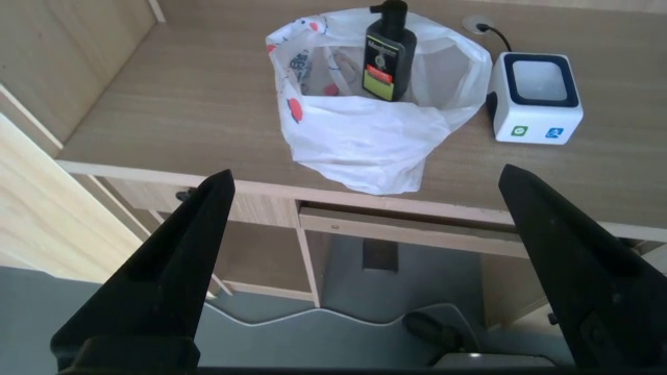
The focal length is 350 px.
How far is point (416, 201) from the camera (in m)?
0.41
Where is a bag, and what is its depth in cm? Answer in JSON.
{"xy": [362, 139], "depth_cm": 36.3}
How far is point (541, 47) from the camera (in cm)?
56.7
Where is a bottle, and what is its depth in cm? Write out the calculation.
Pixel: (390, 38)
Edges: (365, 47), (414, 52)
Size in the image = √((414 - 365)² + (52 - 47)²) = 49 px
Actual size ≈ 6.4 cm
Distance from the camera = focal length · actual size / size in the image = 350 · 6.4 / 49 = 45.7 cm
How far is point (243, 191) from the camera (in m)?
0.44
